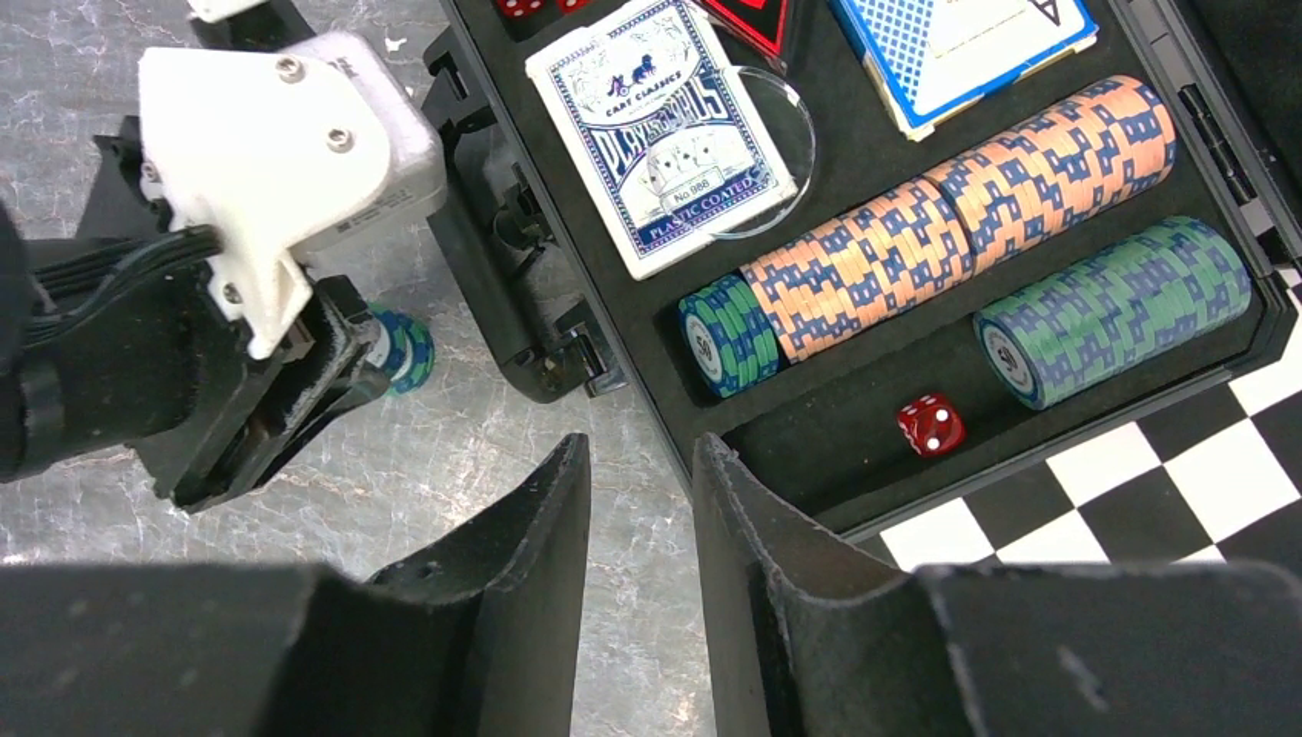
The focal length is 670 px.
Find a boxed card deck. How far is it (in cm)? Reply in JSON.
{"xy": [670, 131], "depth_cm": 23.4}
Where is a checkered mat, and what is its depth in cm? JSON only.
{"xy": [1106, 492], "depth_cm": 27.2}
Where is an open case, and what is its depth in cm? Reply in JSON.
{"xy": [837, 438], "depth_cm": 25.9}
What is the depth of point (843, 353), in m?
0.234
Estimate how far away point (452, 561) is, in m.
0.077
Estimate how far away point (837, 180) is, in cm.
23.4
